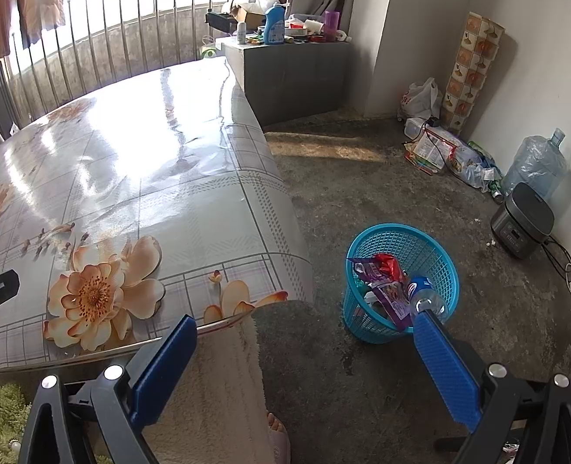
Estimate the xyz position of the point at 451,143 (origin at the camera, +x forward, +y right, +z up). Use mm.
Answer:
(1060, 789, 435)

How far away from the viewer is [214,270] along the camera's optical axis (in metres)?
0.182

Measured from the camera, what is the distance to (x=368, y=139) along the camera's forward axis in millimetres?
1190

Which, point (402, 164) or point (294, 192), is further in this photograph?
point (402, 164)

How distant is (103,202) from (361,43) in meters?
1.414

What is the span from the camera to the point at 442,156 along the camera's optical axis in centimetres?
106.0

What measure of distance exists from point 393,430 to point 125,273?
0.635 metres

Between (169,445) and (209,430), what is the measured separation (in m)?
0.041

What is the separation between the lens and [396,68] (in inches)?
44.13

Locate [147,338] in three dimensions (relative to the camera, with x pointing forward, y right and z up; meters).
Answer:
(0.150, -0.092, -0.068)

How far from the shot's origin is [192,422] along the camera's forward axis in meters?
0.167

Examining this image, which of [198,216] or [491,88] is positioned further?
[491,88]

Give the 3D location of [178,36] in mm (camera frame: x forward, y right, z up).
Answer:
(1689, -927, 1649)

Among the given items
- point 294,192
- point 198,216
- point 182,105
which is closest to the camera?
point 198,216

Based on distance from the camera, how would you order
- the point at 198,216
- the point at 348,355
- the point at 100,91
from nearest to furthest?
1. the point at 198,216
2. the point at 100,91
3. the point at 348,355

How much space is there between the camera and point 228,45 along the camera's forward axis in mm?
950

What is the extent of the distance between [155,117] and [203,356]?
0.318m

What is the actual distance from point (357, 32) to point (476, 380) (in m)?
1.547

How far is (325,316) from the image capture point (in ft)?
2.137

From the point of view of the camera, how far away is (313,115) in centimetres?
130.6

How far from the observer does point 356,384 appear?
1.770ft

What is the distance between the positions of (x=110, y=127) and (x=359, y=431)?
0.757m

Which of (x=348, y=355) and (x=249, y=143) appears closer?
(x=249, y=143)
